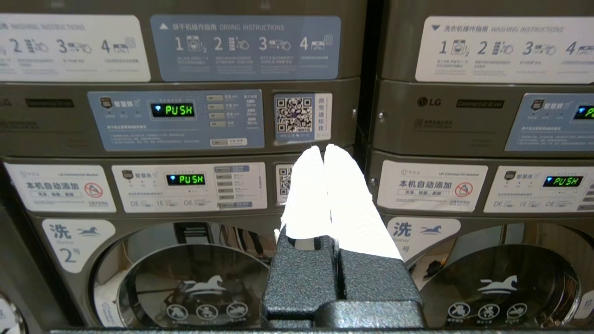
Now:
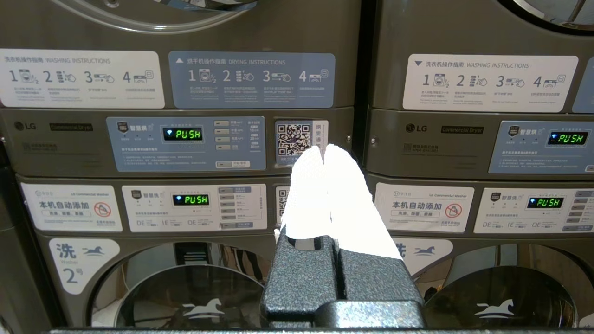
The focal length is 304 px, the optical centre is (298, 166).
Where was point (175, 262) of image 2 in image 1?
[176, 240]
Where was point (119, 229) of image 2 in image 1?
[113, 210]
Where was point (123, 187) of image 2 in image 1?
[113, 167]
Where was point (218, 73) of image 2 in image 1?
[209, 40]
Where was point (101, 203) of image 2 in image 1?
[92, 183]
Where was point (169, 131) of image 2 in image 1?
[157, 107]
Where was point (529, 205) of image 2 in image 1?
[545, 184]
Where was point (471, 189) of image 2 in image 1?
[485, 167]
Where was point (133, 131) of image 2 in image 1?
[118, 107]
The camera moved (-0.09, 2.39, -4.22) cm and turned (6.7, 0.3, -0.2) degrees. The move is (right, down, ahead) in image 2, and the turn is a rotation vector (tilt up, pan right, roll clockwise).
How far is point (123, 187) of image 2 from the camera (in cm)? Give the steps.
In image 1: (113, 167)
Lens distortion: small
Corrected for the turn = (113, 167) rotated by (-6.7, -0.3, 0.2) degrees = (109, 202)
Parallax in y = 202 − 187 = 15 px
Pixels from centre = 202 − 166 = 36 px
Depth = (focal length × move down − pixels from centre × move ahead) ÷ parallax = (304 × 2.39 − 36 × (-4.22)) ÷ 15 = (726.56 − (-151.92)) ÷ 15 = 878.48 ÷ 15 = 58.6 cm
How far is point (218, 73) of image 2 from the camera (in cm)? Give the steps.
In image 1: (209, 40)
Lens distortion: small
Corrected for the turn = (209, 40) rotated by (-6.7, -0.3, 0.2) degrees = (211, 79)
Parallax in x = 211 − 218 = -7 px, too small to triangulate
Depth ≈ 52.4 cm
